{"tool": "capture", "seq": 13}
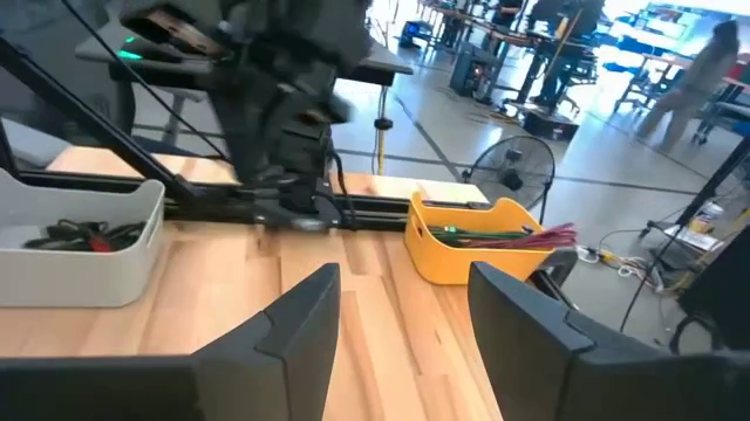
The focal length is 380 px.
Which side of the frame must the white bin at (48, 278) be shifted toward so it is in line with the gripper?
right
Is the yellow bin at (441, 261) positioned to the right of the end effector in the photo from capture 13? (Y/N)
Y
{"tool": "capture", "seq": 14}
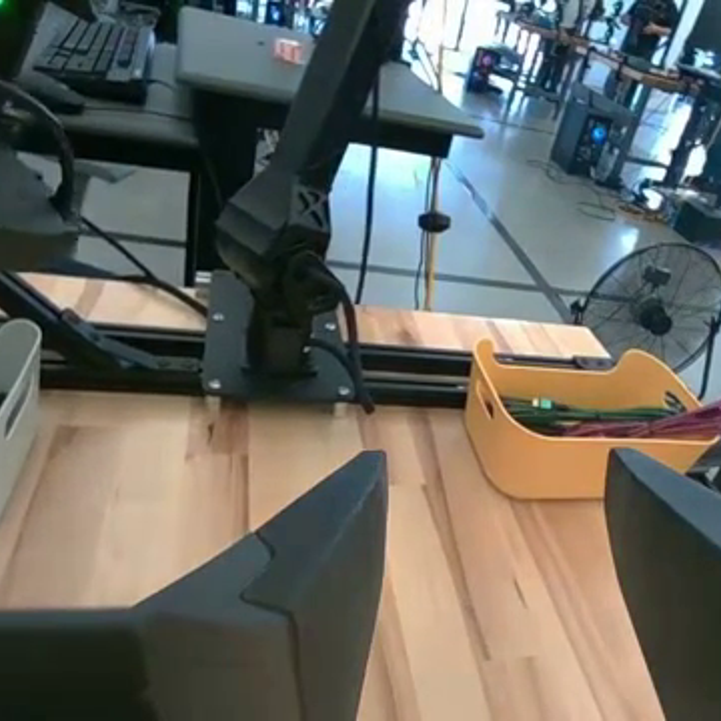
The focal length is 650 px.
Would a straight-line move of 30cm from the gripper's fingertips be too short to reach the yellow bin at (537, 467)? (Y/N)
Y
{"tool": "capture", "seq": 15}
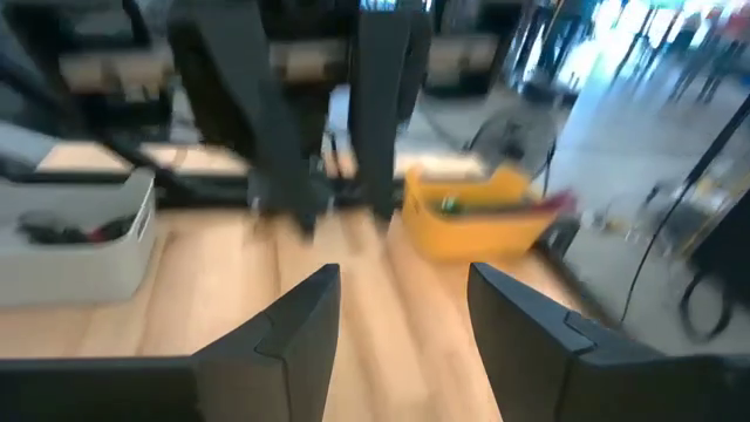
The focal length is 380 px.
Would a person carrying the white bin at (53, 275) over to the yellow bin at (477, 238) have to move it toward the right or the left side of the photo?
right
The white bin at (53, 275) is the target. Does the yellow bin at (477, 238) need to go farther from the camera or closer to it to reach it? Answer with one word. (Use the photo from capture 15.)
closer
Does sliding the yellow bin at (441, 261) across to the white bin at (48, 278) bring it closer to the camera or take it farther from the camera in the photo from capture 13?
closer
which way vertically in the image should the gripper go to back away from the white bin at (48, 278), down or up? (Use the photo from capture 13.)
up
